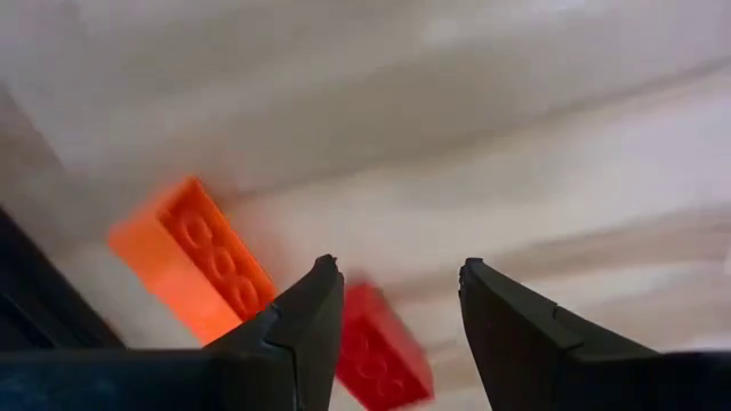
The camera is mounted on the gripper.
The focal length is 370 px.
the red block at (384, 372) lateral offset from jaws: left 0.004 m
the orange block at (178, 244) left-right relation to gripper: left
Image vertical correction to aim the jaws at the red block at (384, 372): down
